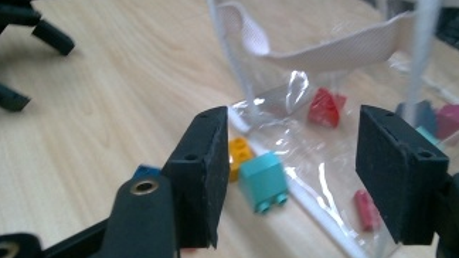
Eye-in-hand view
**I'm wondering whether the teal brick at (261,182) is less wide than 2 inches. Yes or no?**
Yes

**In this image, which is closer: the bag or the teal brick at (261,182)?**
bag

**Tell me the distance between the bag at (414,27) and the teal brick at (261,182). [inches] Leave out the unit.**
6.1

